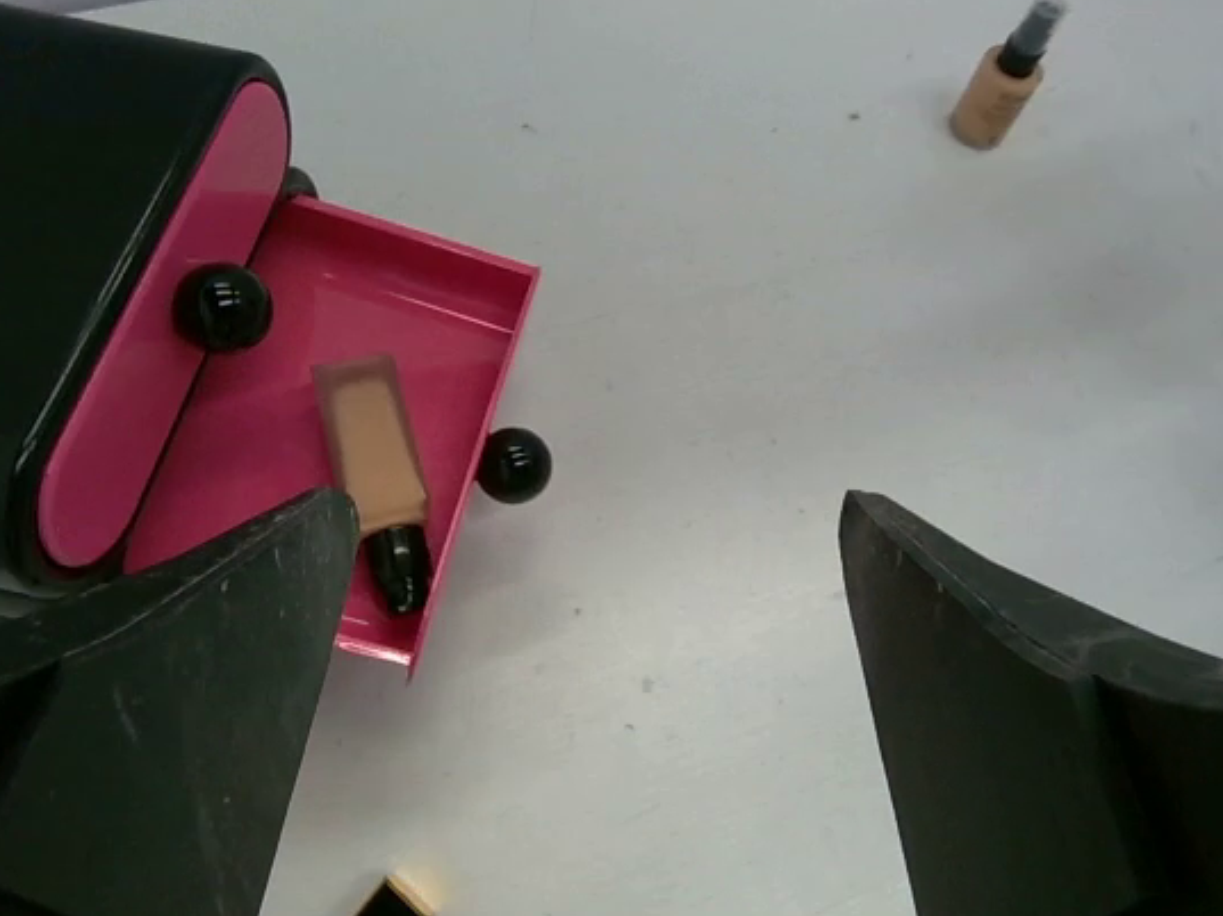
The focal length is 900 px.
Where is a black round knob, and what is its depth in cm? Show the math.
Position in the image: (224, 304)
Edges: (223, 265), (223, 352)
Size in pixels = 352 - 265 = 87 px
True size ≈ 2.8 cm
Depth = focal length * true size / size in pixels = 900 * 2.8 / 87 = 29.0 cm
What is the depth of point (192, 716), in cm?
9.7
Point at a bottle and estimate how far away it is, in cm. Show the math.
Position in the image: (1003, 83)
Edges: (986, 53), (1037, 88)
Size in pixels = sqrt((1037 - 986)^2 + (88 - 53)^2) = 62 px
True size ≈ 3.6 cm
Depth = focal length * true size / size in pixels = 900 * 3.6 / 62 = 52.3 cm
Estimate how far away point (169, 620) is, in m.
0.093
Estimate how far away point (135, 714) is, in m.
0.087
